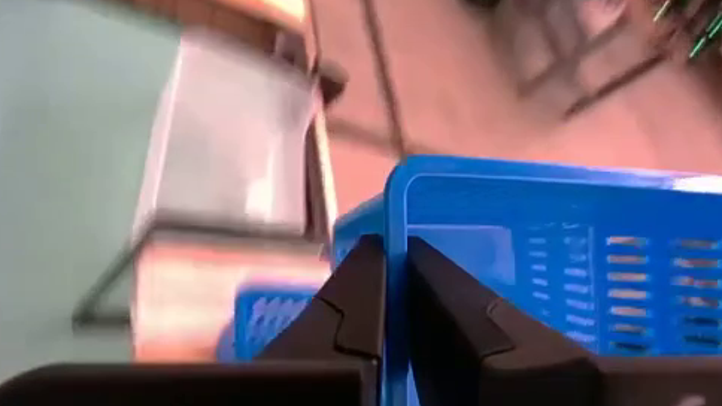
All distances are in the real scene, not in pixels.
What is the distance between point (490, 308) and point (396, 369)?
0.03 metres

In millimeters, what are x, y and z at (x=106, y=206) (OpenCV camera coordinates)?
(-211, 3, 401)

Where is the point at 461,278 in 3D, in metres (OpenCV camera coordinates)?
(0.017, 0.013, 0.084)

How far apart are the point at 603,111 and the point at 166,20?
3.70 meters

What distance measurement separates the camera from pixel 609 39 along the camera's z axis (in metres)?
2.83

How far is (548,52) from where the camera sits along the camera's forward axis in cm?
307.8

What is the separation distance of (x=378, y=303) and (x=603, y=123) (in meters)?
3.87

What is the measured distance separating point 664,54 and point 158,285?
3145 millimetres

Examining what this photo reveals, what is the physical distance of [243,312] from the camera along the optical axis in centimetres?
20.6

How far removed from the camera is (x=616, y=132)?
3.60 metres

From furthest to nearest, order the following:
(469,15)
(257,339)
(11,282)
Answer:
(469,15) → (11,282) → (257,339)

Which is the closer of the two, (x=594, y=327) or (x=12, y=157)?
(x=594, y=327)

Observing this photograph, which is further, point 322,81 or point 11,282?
point 322,81

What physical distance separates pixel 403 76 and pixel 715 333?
2.30 m

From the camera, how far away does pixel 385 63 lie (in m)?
2.31

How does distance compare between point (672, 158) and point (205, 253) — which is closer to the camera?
point (205, 253)

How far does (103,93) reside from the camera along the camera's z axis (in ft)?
1.45

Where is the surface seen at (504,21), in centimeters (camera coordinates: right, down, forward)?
(97.0, -122.2, 323.3)

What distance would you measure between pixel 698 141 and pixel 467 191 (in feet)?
12.44

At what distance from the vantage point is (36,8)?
1.425 ft

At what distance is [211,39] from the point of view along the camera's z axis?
0.56 meters

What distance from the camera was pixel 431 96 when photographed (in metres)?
2.45

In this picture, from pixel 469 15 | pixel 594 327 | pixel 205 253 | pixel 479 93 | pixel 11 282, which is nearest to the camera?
pixel 594 327
